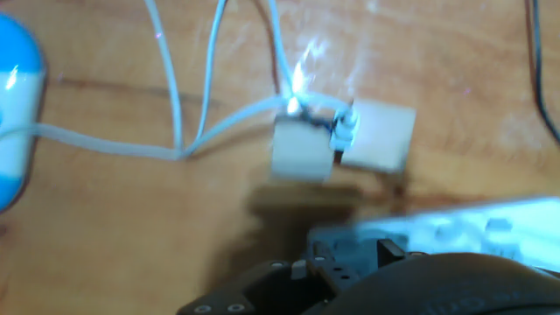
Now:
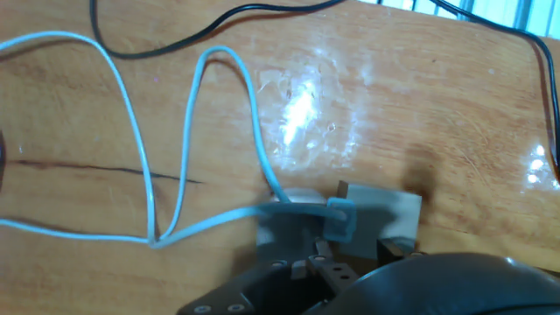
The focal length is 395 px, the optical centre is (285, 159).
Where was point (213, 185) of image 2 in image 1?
[233, 105]
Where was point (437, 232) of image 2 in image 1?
[427, 151]
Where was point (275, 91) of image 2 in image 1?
[290, 20]
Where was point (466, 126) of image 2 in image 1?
[459, 56]
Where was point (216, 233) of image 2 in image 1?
[235, 147]
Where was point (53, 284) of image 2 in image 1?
[92, 189]
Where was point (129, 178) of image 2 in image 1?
[159, 99]
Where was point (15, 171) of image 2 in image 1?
[57, 90]
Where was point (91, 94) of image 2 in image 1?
[125, 21]
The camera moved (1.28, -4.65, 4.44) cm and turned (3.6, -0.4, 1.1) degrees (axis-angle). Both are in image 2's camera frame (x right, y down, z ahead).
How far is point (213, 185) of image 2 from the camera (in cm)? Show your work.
In image 1: (233, 105)
Lens distortion: small
Corrected for the turn = (233, 105) rotated by (-3.6, 0.4, -1.1) degrees = (235, 131)
Disparity in y = 131 - 185 = -54 px
Pixels from centre = 131 - 159 = -28 px
Depth = (focal length * move down - pixels from centre * move ahead) / disparity = (395 * (-4.65) - (-28) * 4.44) / (-54) = (-1836.75 - (-124.32)) / (-54) = -1712.43 / (-54) = 31.7 cm
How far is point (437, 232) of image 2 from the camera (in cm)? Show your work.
In image 1: (427, 151)
Lens distortion: small
Corrected for the turn = (427, 151) rotated by (-3.6, 0.4, -1.1) degrees = (430, 173)
Disparity in y = 173 - 232 = -59 px
Pixels from centre = 173 - 159 = 14 px
Depth = (focal length * move down - pixels from centre * move ahead) / disparity = (395 * (-4.65) - 14 * 4.44) / (-59) = (-1836.75 - 62.16) / (-59) = -1898.91 / (-59) = 32.2 cm
